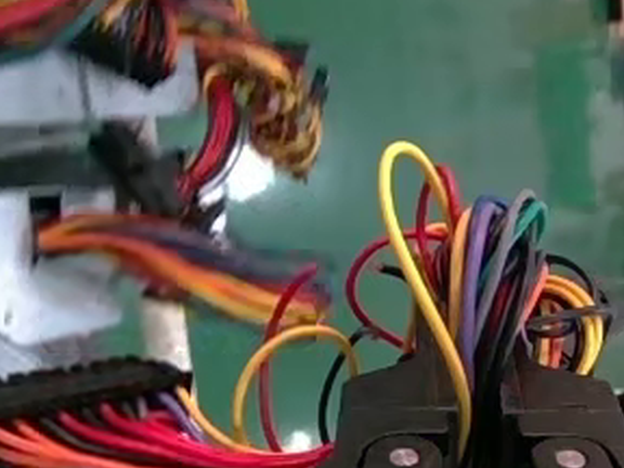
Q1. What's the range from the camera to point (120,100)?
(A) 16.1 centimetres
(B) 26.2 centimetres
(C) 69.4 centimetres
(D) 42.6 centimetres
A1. D

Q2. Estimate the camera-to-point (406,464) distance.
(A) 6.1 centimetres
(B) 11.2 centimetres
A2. B

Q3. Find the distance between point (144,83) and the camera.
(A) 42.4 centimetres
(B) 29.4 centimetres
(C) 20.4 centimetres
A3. A

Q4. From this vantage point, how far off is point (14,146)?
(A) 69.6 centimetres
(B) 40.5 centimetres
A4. B

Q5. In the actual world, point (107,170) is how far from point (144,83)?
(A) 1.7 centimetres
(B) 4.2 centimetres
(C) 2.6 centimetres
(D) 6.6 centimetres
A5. B

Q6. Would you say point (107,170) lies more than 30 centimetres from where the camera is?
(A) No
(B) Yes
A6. B

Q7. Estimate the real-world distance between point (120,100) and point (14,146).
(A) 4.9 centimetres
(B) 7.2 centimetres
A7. A

